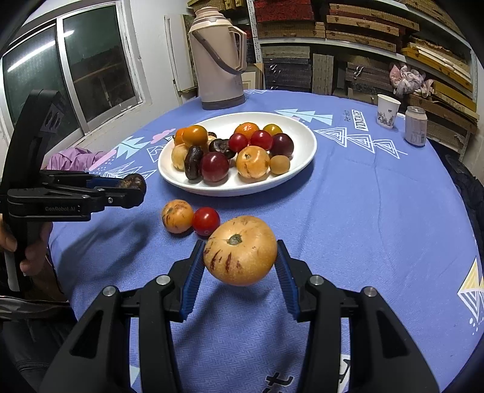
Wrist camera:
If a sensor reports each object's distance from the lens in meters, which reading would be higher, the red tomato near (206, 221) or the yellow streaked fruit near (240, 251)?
the red tomato
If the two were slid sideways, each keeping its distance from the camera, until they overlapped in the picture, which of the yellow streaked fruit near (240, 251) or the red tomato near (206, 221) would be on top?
the yellow streaked fruit
